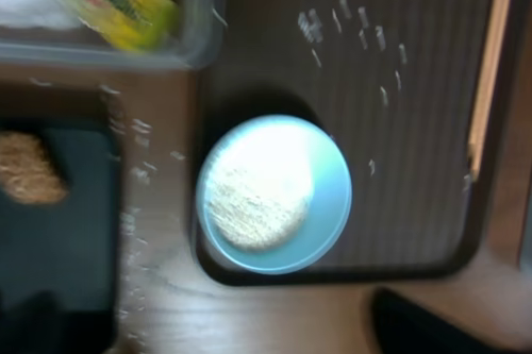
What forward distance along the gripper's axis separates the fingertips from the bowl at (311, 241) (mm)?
Roughly 168 mm.
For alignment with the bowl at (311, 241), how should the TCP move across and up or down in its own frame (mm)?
Right 81 mm / down 100 mm.
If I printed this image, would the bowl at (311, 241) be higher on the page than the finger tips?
Yes.
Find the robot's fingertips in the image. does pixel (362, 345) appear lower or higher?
Lower.
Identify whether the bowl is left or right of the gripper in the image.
Right.
